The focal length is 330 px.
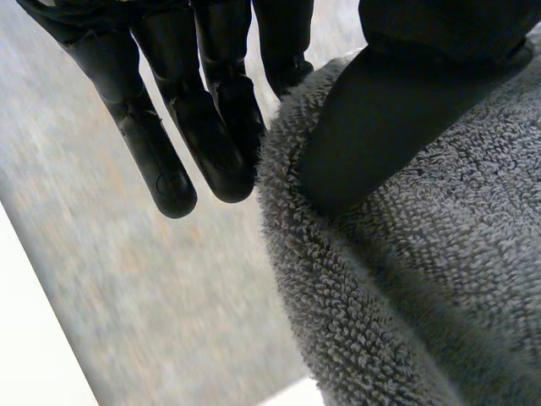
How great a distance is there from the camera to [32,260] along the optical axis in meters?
0.678

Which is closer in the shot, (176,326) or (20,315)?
(20,315)

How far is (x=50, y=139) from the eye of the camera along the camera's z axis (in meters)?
0.696

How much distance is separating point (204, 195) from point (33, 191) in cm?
35.3

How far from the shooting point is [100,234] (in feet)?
2.307

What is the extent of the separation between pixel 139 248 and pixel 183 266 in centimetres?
10.1

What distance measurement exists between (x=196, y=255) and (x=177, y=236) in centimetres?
6.0

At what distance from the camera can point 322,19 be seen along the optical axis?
814 mm

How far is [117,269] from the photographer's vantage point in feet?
2.313

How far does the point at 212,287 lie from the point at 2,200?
467 mm

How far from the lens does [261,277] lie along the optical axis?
0.753 meters

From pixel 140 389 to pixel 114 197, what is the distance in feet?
1.353

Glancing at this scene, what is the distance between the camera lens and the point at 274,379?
0.744 metres

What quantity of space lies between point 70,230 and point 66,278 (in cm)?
10.1

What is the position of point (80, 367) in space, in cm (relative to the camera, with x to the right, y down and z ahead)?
(-38.8, 32.9, 66.9)

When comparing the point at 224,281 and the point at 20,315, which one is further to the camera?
the point at 224,281

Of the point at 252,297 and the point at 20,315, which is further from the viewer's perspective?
the point at 252,297

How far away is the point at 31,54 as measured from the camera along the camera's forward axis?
2.294ft

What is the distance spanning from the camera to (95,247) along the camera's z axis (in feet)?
2.298

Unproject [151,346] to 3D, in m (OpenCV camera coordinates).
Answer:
(-0.256, 0.301, 0.707)

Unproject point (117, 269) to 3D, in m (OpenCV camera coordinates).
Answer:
(-0.328, 0.136, 0.705)
